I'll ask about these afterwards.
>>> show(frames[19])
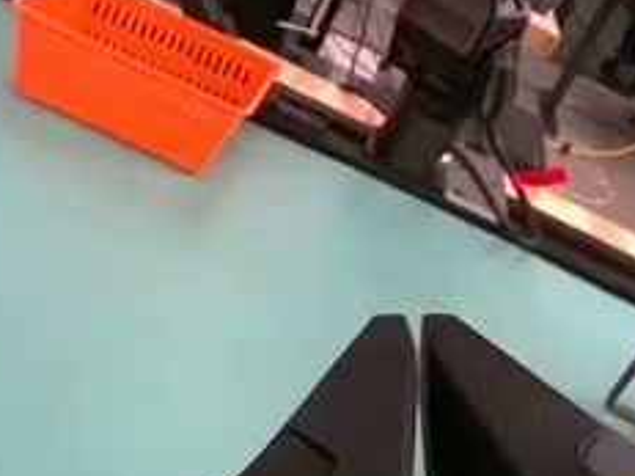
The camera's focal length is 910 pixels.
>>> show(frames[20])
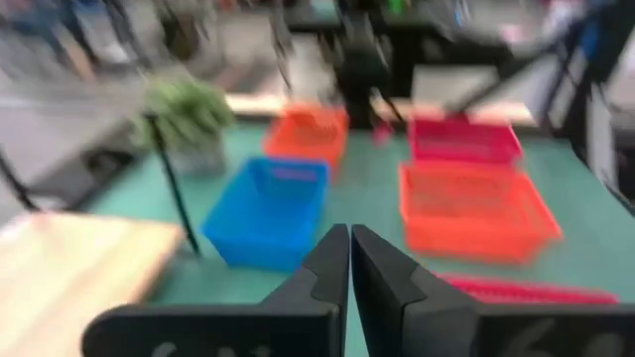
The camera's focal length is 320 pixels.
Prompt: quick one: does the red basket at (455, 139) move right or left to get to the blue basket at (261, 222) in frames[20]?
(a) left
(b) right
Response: (a)

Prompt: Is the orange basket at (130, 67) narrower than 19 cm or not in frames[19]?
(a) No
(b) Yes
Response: (b)

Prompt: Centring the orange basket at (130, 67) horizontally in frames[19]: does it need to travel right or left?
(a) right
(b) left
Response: (a)

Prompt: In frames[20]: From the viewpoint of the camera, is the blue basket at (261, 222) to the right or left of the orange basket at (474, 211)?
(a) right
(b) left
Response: (b)

